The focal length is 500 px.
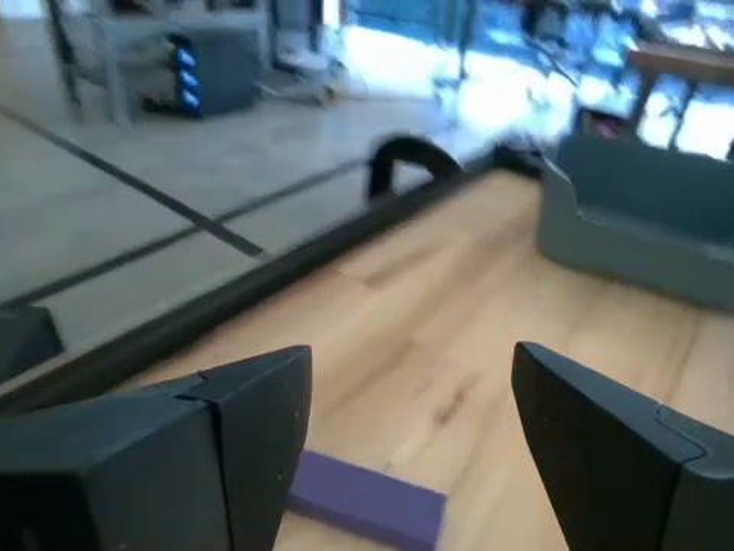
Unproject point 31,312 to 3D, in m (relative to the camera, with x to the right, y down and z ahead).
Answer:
(-0.493, 0.055, 0.719)

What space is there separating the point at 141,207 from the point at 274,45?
234.9 cm

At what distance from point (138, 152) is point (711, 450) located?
3.03m

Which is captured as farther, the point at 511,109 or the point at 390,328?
the point at 511,109

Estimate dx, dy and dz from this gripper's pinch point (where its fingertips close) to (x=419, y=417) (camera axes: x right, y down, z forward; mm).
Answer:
(19, 57, 162)

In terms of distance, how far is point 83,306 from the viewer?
1.61 m

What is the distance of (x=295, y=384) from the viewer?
9.2 centimetres

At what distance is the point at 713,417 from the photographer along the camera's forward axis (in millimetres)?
287

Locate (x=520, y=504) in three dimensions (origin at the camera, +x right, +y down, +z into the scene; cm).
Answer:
(7.3, 10.8, 23.2)

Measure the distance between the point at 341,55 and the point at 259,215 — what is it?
8.766 ft

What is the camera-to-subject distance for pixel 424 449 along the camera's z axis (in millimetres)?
254

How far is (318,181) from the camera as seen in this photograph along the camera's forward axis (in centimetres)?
255.7

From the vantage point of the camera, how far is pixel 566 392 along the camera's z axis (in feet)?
0.27

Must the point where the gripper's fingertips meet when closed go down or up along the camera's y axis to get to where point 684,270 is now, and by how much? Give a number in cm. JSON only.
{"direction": "up", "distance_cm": 2.4}

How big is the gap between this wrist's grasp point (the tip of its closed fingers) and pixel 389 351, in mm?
206

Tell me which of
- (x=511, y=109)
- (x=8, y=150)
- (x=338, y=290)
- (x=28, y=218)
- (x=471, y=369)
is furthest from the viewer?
(x=511, y=109)

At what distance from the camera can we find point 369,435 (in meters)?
0.26

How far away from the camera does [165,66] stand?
3255mm

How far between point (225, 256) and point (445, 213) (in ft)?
5.13

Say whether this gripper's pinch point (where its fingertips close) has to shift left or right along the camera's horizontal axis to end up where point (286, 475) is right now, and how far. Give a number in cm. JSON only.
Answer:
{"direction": "left", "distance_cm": 2.4}

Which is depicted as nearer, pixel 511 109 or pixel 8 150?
pixel 8 150

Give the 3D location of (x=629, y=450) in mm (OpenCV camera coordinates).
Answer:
(35, 24, 66)

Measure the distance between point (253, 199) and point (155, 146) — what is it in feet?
2.91

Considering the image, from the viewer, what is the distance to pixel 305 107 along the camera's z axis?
3.60 metres

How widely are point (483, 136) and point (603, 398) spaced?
3.46 metres

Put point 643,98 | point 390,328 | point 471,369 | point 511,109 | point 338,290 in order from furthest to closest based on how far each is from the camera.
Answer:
point 511,109, point 643,98, point 338,290, point 390,328, point 471,369

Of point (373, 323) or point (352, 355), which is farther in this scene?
point (373, 323)
